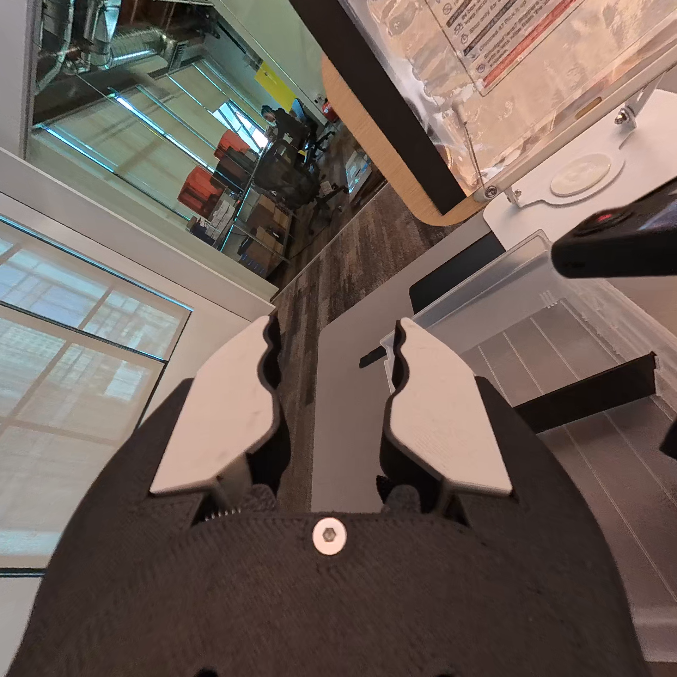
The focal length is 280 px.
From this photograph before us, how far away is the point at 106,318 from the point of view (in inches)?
100.47

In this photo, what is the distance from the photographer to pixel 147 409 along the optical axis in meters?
2.375

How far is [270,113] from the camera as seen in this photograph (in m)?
4.819

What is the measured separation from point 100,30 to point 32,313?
2.976 meters

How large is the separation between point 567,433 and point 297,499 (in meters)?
1.645

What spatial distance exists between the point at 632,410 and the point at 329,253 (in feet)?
9.307

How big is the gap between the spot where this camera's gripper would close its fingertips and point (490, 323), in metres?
0.323

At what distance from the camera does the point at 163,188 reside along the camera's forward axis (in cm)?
381.2

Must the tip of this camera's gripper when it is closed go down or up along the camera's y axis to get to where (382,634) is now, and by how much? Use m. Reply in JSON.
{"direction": "down", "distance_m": 0.051}

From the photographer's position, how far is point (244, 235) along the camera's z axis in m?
3.661

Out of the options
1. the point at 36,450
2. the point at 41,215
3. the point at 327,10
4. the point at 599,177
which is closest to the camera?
the point at 327,10

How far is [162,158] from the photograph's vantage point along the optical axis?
160.30 inches

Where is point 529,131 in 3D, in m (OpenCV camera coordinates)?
(0.186, -0.202, 0.277)

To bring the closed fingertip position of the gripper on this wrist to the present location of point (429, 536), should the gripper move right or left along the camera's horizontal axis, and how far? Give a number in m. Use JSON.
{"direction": "right", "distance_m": 0.016}

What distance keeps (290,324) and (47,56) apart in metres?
3.086

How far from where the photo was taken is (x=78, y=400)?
2133 millimetres

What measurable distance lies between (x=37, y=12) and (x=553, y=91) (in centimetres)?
316.0

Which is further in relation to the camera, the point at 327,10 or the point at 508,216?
the point at 508,216

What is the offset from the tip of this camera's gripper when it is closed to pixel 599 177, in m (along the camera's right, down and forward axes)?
(0.327, -0.192, 0.212)

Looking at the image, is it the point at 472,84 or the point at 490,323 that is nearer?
the point at 472,84

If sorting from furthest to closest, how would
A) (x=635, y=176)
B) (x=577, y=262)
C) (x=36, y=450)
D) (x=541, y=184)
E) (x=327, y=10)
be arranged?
1. (x=36, y=450)
2. (x=541, y=184)
3. (x=635, y=176)
4. (x=327, y=10)
5. (x=577, y=262)

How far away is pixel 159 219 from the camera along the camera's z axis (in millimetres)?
2944

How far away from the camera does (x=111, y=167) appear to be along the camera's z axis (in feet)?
11.151

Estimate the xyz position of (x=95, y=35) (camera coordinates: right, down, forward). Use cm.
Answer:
(-242.6, -302.3, 283.0)

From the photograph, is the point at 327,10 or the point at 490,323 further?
the point at 490,323

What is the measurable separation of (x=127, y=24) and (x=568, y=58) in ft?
19.429

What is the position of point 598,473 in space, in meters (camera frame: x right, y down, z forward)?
(0.228, 0.118, 0.249)
